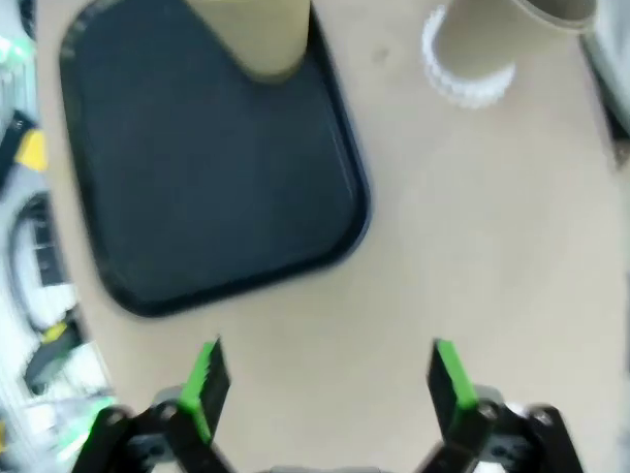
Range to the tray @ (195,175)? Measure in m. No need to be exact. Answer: 0.32 metres.
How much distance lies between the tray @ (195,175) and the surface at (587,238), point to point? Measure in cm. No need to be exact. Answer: 39 centimetres.
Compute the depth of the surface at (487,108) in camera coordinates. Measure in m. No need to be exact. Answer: 0.31 metres.
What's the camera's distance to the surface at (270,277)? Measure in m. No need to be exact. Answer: 0.32 metres.
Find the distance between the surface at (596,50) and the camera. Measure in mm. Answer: 304 millimetres.
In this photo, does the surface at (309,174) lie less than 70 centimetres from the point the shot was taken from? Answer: Yes.
